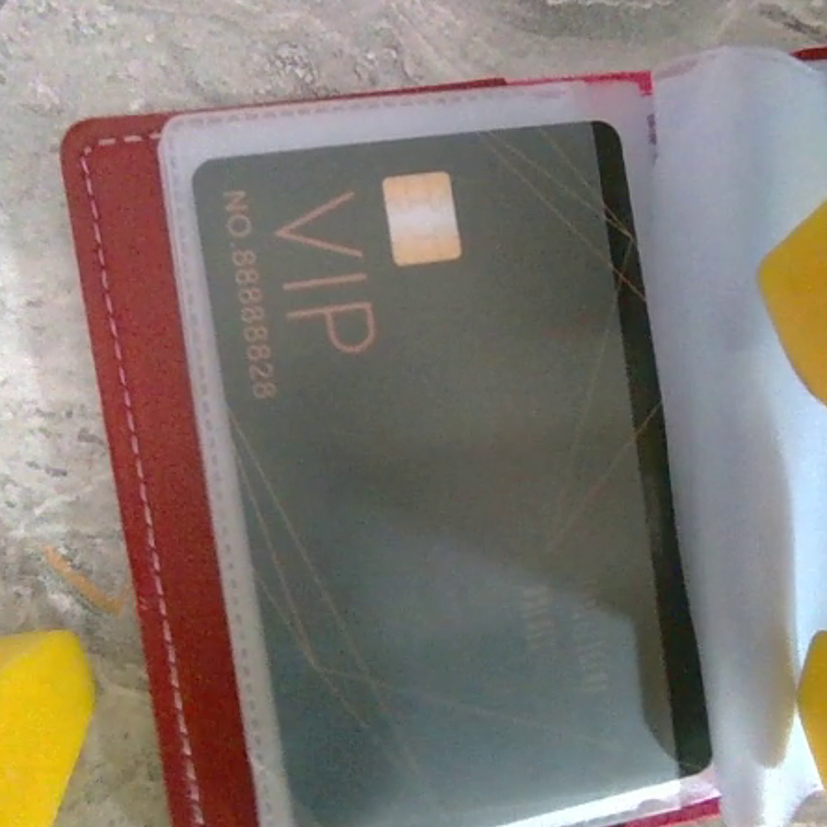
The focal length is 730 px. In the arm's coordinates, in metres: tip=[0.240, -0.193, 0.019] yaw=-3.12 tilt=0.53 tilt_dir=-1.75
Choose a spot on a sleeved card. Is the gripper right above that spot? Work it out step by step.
Sleeved card: pixel (441, 491)
Going straight down, the gripper lands at: (441, 673)
Offset right in the picture ≈ -0.001 m
Offset up in the picture ≈ 0.023 m
Picture right, in the arm's axes = (cos(yaw), sin(yaw)) = (cos(-3.12), sin(-3.12)) = (-1.000, -0.022)
Picture up, in the arm's axes = (-sin(yaw), cos(yaw)) = (0.022, -1.000)
Move = offset right · picture right + offset up · picture up = -0.001 · (-1.000, -0.022) + 0.023 · (0.022, -1.000) = (0.002, -0.023) m
Goal = tip + move = (0.240, -0.193) + (0.002, -0.023) = (0.242, -0.216) m
Length of the move = √(0.002² + (-0.023)²) = 0.023 m
Lined up (within 0.02 m)? 0.023 ≥ 0.02, so no
